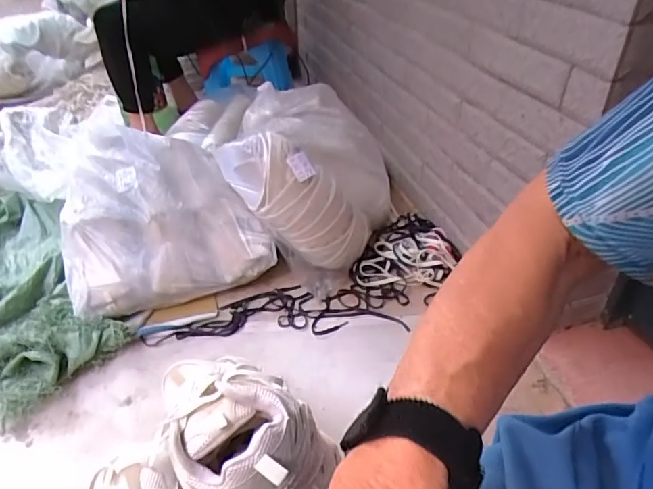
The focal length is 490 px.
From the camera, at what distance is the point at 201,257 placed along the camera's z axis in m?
1.019

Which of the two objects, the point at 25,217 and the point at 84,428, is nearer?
the point at 84,428

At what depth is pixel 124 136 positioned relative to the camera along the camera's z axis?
1059mm

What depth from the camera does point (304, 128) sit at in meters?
1.023

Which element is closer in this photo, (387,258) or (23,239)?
(387,258)

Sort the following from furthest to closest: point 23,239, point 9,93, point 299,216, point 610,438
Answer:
1. point 9,93
2. point 23,239
3. point 299,216
4. point 610,438

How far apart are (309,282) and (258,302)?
0.384 ft

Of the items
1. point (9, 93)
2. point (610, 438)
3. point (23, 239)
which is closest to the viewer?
point (610, 438)

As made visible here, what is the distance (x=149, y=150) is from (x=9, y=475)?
0.639m

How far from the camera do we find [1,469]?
771 millimetres

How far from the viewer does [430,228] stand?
3.674 feet

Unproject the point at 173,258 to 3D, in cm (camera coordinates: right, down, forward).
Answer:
(-30.9, 2.8, 98.5)

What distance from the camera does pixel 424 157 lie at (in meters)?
1.135

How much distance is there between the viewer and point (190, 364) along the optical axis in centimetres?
61.0

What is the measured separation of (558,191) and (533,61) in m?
0.532

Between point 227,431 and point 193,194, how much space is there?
650mm

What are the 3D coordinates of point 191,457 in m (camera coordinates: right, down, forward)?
(-0.129, 0.204, 0.467)

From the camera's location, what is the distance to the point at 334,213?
3.280 feet

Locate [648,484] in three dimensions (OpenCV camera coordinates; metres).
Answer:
(0.176, 0.132, 0.267)

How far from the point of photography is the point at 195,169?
106.9 cm

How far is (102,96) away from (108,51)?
0.489m

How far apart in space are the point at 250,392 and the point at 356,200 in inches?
26.43
